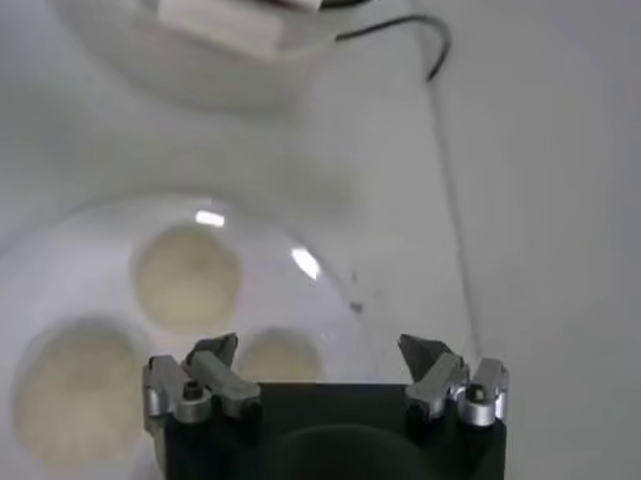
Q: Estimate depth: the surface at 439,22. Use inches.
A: It's about 20.0 inches away.
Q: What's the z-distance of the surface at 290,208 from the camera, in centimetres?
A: Its depth is about 37.4 centimetres.
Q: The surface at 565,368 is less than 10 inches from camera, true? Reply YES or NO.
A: NO.
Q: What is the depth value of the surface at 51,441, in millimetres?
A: Estimated at 271 millimetres.
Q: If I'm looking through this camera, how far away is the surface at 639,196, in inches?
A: The camera is 14.8 inches from the surface at 639,196.
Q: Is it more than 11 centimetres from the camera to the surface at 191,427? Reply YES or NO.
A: YES.
